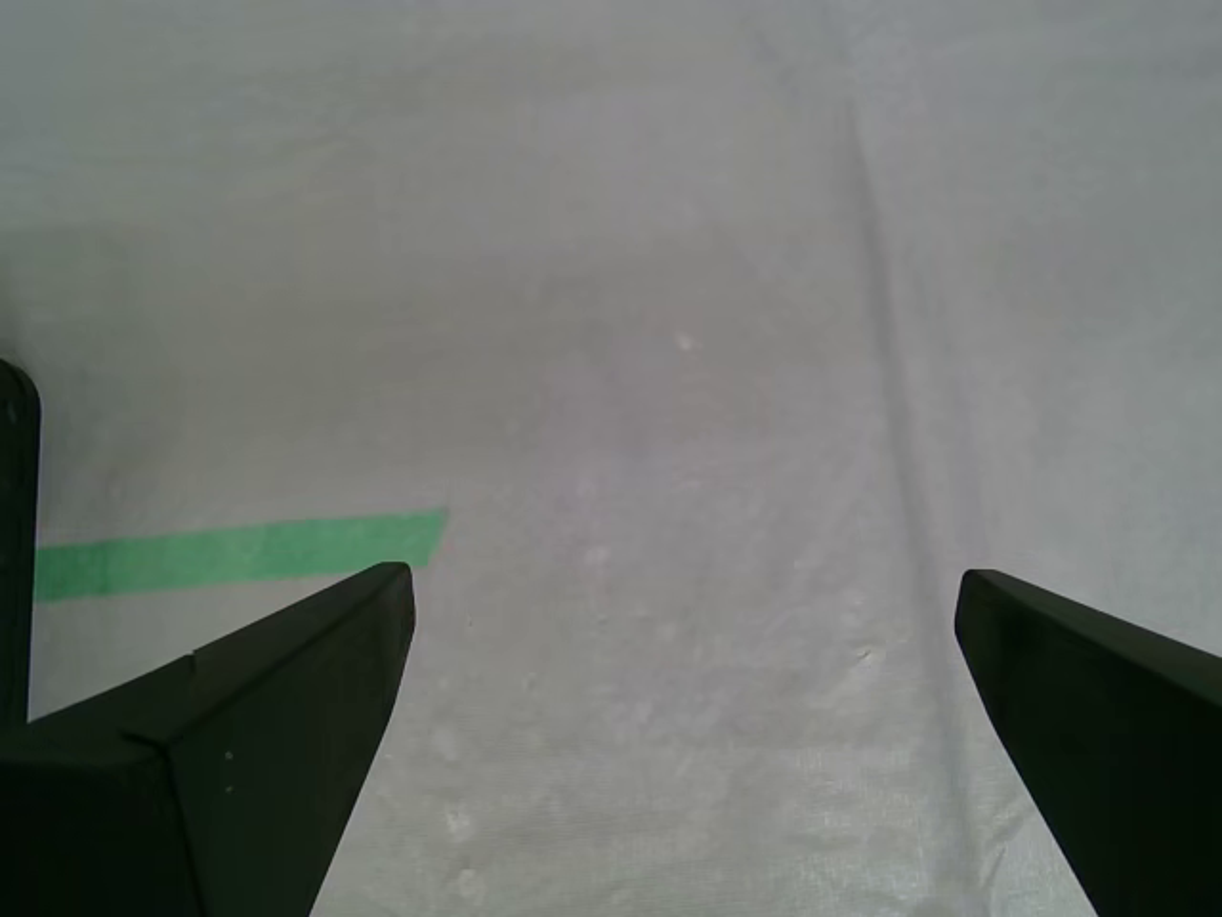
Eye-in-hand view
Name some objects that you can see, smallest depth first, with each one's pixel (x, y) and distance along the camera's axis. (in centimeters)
green tape strip: [277, 551], 25.4 cm
black plastic object: [20, 402], 25.5 cm

